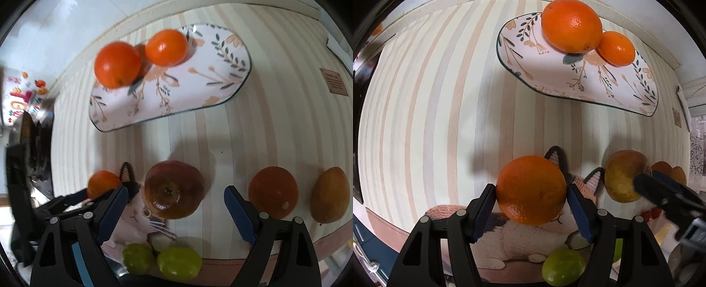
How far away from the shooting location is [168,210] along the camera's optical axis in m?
0.119

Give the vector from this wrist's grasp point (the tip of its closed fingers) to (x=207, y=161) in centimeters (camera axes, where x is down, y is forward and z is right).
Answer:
(-2.3, 3.3, 3.8)

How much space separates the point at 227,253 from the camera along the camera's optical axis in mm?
139

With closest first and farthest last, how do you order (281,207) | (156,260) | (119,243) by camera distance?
(281,207) → (156,260) → (119,243)

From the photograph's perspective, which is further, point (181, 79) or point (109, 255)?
point (109, 255)

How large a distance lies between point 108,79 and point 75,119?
0.221 metres

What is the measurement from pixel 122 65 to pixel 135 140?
0.114m

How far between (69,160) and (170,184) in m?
0.333

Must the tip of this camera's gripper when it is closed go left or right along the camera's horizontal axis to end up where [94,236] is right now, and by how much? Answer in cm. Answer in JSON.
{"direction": "left", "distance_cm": 4.6}

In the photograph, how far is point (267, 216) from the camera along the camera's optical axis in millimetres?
66

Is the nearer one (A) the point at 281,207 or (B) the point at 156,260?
(A) the point at 281,207

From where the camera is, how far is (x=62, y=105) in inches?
13.61

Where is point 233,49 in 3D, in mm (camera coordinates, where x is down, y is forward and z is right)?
(-137, 135, 78)

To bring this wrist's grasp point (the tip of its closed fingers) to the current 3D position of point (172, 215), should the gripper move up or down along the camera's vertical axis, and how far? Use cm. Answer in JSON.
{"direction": "down", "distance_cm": 2.7}

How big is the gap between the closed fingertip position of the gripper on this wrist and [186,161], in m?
0.050

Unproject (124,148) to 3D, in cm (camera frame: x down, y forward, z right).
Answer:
(-0.3, 21.1, -8.2)

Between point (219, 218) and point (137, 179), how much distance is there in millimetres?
128

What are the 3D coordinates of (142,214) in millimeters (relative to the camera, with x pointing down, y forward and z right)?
(100, 192, -51)

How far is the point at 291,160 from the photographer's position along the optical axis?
0.398 feet

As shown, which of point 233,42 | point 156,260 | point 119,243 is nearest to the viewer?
point 233,42

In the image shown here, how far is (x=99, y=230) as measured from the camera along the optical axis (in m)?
0.061

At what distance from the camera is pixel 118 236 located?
210 mm

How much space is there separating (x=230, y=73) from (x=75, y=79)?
0.471 metres

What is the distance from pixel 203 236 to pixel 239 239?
0.162ft

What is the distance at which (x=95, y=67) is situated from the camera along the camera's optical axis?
0.500 feet

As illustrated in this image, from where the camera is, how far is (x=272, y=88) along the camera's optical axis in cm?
13.3

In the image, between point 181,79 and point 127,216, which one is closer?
point 181,79
